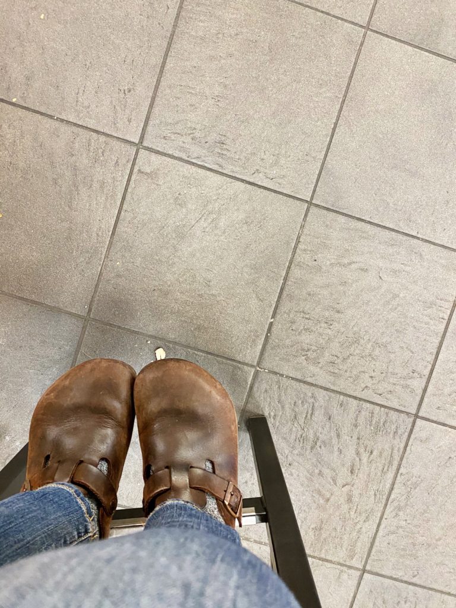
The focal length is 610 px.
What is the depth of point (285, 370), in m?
0.847
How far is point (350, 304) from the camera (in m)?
0.844
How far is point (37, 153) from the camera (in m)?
0.811
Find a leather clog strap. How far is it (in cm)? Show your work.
Pixel: (198, 484)
Edge pixels: (145, 483), (241, 495)
Span in the image = √((241 - 145)² + (495 - 483)²) = 97 px
Actual span ≈ 11.1 cm
Depth = focal length × actual span / span in the image = 610 × 11.1 / 97 = 69.8 cm
